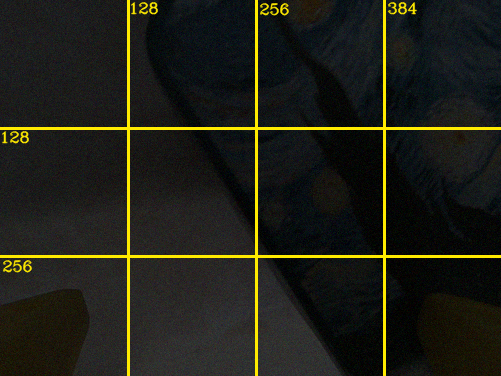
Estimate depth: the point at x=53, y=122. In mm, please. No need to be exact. It's roughly 139 millimeters from the lens.
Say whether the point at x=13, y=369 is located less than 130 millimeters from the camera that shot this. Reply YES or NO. YES.
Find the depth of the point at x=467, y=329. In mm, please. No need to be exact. Roughly 74 millimeters.
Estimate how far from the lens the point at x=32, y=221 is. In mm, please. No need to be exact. Close to 140 millimeters.
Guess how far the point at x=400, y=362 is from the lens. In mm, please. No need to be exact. 91 millimeters.
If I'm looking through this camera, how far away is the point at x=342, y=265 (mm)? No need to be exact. Estimated at 88 millimeters.
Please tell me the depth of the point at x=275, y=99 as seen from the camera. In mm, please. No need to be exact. It's about 81 millimeters away.
